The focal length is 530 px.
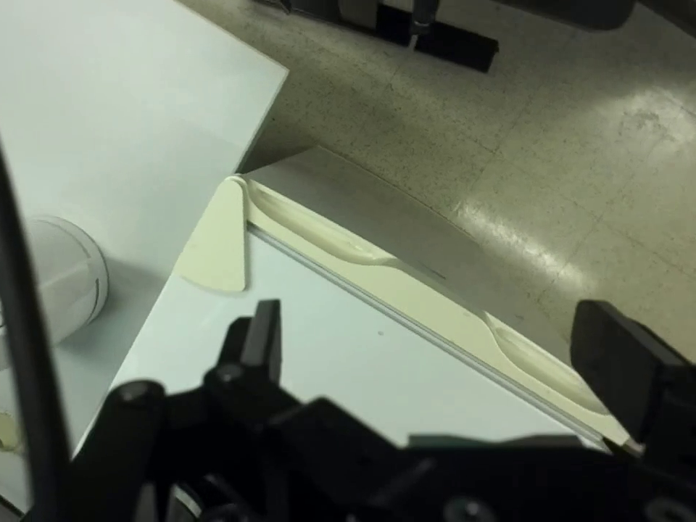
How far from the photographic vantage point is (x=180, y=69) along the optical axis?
26.30 inches

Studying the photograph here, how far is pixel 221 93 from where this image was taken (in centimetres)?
67.1

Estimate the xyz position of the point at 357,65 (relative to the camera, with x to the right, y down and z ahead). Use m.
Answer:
(0.026, -0.545, 1.487)

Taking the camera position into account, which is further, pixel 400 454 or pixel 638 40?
pixel 638 40

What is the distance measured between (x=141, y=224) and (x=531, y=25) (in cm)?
119.6

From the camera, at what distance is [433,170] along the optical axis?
153.8 centimetres

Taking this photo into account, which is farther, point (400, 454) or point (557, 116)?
point (557, 116)

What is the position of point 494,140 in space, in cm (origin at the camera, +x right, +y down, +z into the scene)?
(41.0, -33.8, 150.8)

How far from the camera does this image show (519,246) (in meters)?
1.570

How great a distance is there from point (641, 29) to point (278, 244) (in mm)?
1333

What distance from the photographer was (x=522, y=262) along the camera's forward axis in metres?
1.581

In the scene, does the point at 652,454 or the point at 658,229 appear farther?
the point at 658,229

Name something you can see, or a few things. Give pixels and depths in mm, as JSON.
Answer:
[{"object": "cream grip", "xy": [436, 308], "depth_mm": 562}]

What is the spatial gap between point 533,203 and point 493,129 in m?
0.241

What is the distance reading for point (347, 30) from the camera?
1.462 metres

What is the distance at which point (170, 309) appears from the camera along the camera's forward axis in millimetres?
577

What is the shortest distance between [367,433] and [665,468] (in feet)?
0.153

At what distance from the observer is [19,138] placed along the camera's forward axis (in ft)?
2.308
